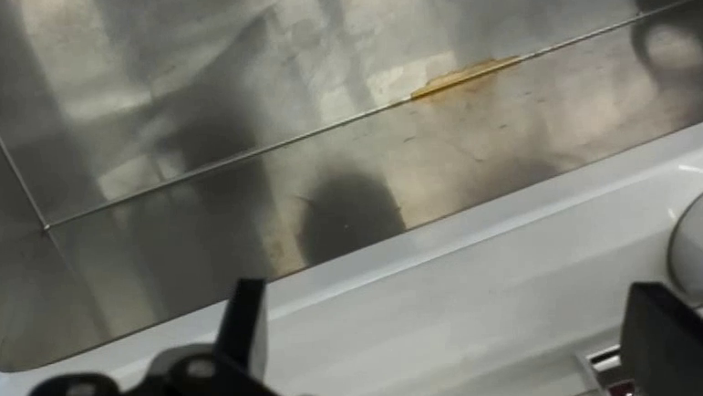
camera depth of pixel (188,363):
0.112 meters
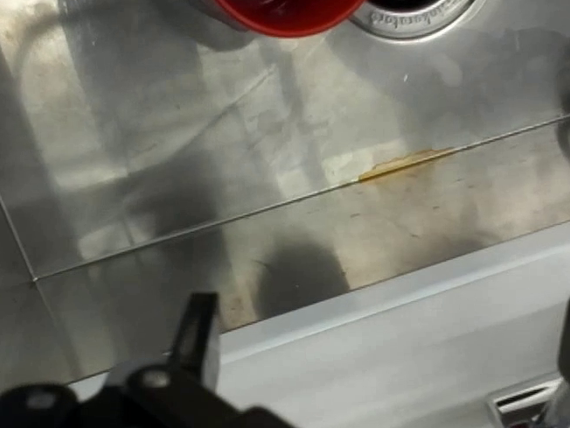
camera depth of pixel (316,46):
0.408 meters
